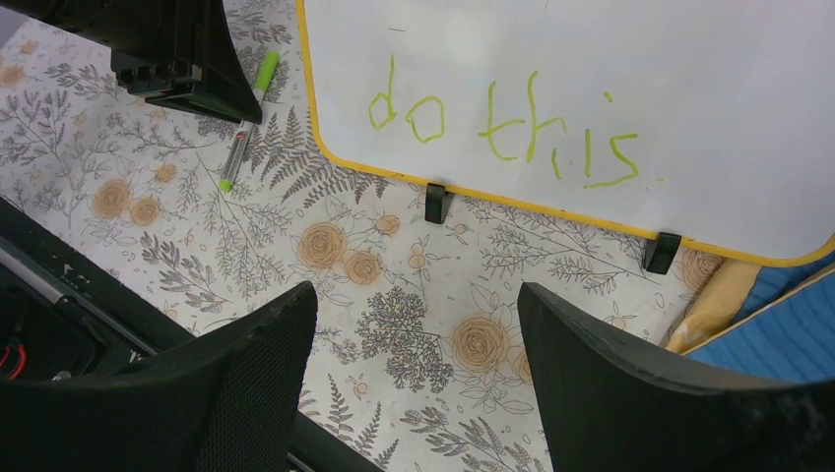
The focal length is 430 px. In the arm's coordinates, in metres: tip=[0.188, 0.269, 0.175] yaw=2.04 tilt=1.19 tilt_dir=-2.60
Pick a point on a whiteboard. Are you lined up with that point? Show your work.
Whiteboard: pixel (685, 88)
Where the gripper would land, going straight down: (460, 336)
Error right in the picture ≈ 0.132 m
Error up in the picture ≈ 0.117 m
Picture right, in the arm's axes = (cos(yaw), sin(yaw)) = (cos(2.04), sin(2.04)) = (-0.452, 0.892)
Picture up, in the arm's axes = (-sin(yaw), cos(yaw)) = (-0.892, -0.452)
Move = error right · picture right + error up · picture up = 0.132 · (-0.452, 0.892) + 0.117 · (-0.892, -0.452) = (-0.164, 0.065) m
Target = tip + move = (0.188, 0.269) + (-0.164, 0.065) = (0.024, 0.334) m
Length of the move = √((-0.164)² + 0.065²) = 0.176 m
Lined up (within 0.02 m)? 0.176 ≥ 0.02, so no
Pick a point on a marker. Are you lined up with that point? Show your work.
Marker: pixel (271, 61)
Where the gripper would land, going straight down: (460, 336)
Error right in the picture ≈ -0.170 m
Error up in the picture ≈ 0.255 m
Picture right, in the arm's axes = (cos(yaw), sin(yaw)) = (cos(2.04), sin(2.04)) = (-0.452, 0.892)
Picture up, in the arm's axes = (-sin(yaw), cos(yaw)) = (-0.892, -0.452)
Move = error right · picture right + error up · picture up = -0.170 · (-0.452, 0.892) + 0.255 · (-0.892, -0.452) = (-0.151, -0.267) m
Target = tip + move = (0.188, 0.269) + (-0.151, -0.267) = (0.037, 0.002) m
Length of the move = √((-0.151)² + (-0.267)²) = 0.307 m
Lined up (within 0.02 m)? 0.307 ≥ 0.02, so no
